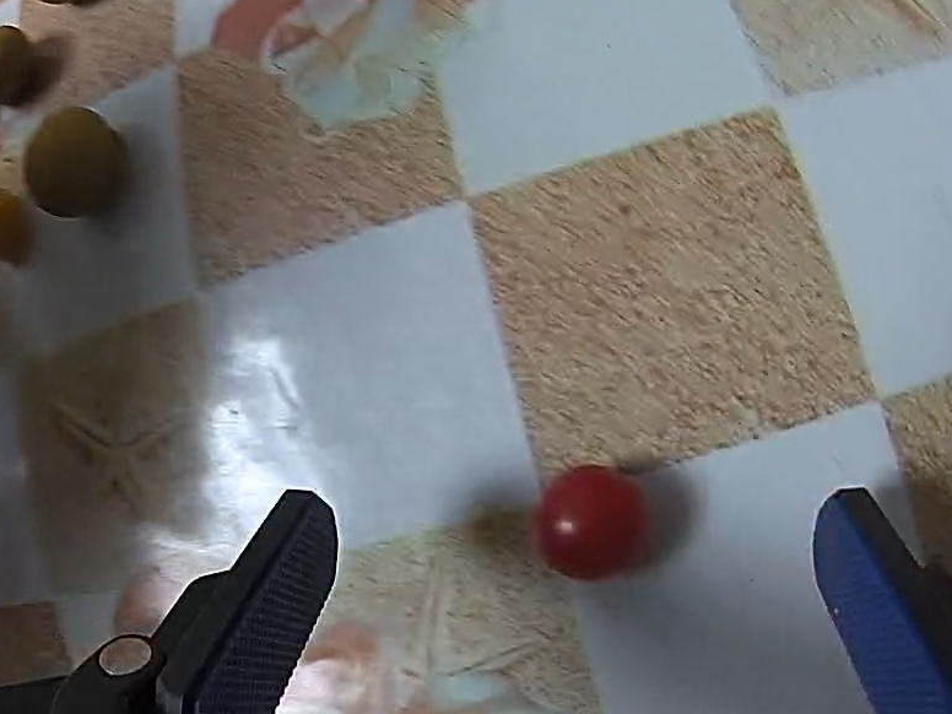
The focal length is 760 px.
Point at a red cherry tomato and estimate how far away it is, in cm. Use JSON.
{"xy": [594, 510], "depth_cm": 12.2}
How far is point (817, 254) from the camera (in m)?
0.14
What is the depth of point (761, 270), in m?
0.14
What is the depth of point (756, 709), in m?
0.12
